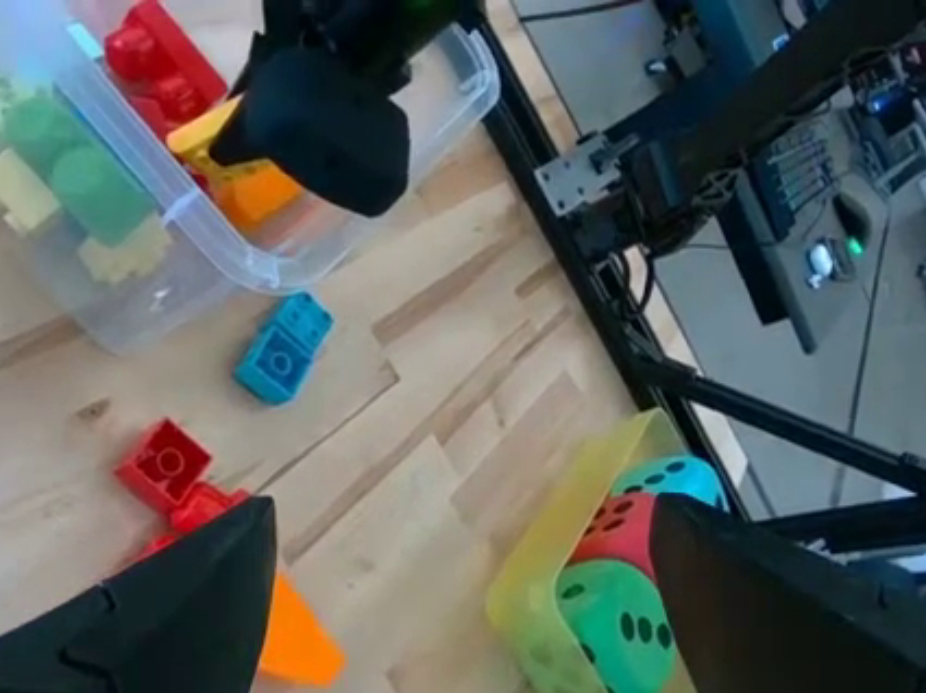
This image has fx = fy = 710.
To place a caption next to the orange block at (301, 654) outside the gap between the orange block at (301, 654) and the gripper, should it sit to the right or left of the orange block at (301, 654)?
left
Dragging a cursor across the photo from the left edge to the right edge, which would it pass first, the orange block at (301, 654) or the green block at (606, 596)?
the orange block
